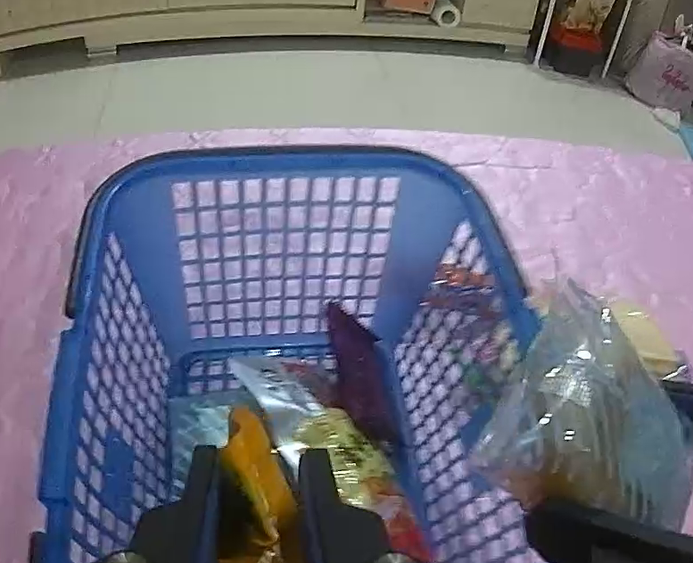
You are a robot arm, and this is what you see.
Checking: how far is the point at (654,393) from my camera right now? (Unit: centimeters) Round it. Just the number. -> 13
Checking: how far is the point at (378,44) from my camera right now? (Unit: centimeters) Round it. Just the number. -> 154
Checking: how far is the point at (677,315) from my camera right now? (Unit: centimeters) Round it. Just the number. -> 39
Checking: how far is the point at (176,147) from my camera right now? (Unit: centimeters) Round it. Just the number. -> 44
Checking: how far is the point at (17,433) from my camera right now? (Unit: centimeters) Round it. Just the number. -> 26
